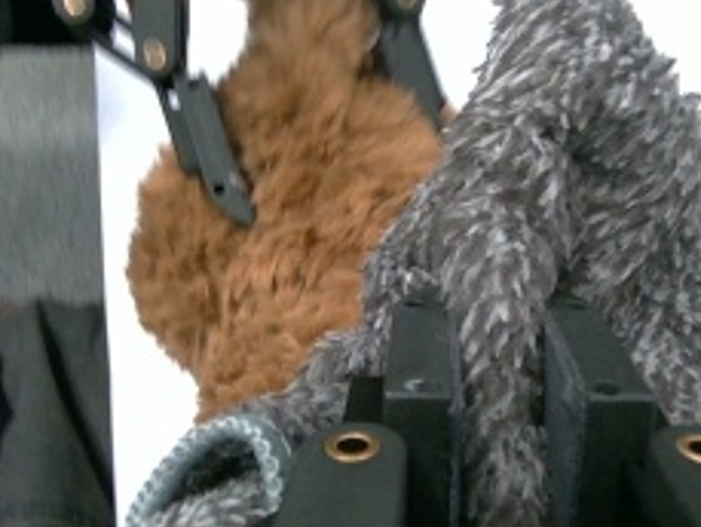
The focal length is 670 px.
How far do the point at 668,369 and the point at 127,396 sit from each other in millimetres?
218

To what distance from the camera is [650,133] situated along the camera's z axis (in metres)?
0.096

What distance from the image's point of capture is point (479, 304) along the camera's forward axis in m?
0.088

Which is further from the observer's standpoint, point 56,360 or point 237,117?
point 56,360

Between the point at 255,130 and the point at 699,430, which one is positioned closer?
the point at 699,430

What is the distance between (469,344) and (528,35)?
4.7cm

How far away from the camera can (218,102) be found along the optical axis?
0.606ft

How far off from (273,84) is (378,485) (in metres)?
0.141

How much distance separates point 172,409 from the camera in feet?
0.853

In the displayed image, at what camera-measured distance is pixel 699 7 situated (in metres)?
0.420

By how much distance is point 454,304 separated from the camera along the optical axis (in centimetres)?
9.0

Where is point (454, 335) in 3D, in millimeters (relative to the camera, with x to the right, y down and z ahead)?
(14, 9, 85)

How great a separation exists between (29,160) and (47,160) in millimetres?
36

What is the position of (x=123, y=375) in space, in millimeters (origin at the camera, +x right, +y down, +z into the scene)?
(-88, 44, 270)

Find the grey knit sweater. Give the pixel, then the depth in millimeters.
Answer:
(693, 292), 105 millimeters

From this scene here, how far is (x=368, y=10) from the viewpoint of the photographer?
0.184 metres

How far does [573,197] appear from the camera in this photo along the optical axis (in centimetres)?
9.7

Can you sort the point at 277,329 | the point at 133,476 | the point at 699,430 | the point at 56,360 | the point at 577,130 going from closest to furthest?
the point at 699,430, the point at 577,130, the point at 277,329, the point at 133,476, the point at 56,360
